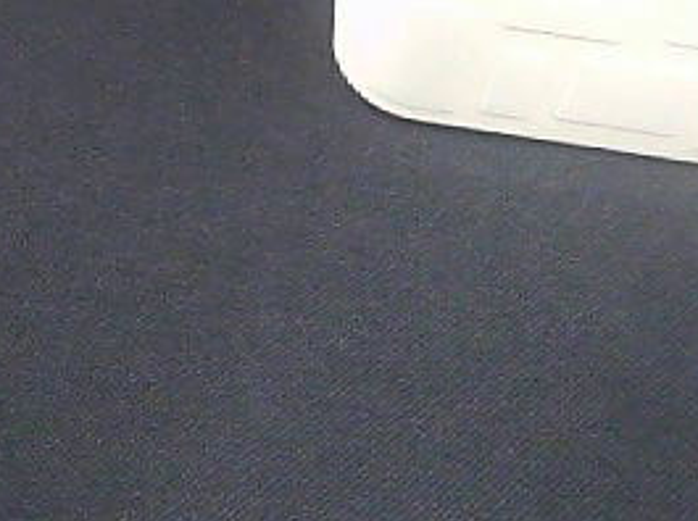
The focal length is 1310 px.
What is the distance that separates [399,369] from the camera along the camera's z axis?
39.8 centimetres

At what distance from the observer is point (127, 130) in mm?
431

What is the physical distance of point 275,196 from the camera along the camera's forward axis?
0.425m

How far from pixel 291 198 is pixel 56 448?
11.0cm

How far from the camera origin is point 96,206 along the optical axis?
16.29 inches

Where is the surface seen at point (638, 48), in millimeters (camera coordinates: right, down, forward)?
(87, -63, 393)

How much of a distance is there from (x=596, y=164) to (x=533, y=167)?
22mm

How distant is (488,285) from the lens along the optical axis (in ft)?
1.369

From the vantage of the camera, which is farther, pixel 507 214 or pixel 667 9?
pixel 507 214

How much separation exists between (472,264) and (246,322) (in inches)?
2.97

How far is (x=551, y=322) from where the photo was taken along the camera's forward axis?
1.356 feet

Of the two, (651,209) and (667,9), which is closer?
(667,9)

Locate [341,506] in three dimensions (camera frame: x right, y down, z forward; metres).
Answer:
(-0.002, 0.067, 0.373)

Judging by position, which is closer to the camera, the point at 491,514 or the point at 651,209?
the point at 491,514

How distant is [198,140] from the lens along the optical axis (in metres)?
0.433

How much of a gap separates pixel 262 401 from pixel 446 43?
0.122 m

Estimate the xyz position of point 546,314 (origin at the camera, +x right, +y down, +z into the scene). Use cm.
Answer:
(6.1, 1.6, 41.4)

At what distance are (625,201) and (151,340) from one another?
0.538 ft

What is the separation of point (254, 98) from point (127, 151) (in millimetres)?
48

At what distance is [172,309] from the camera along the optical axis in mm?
398

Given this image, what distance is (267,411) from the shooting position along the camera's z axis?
0.384 meters
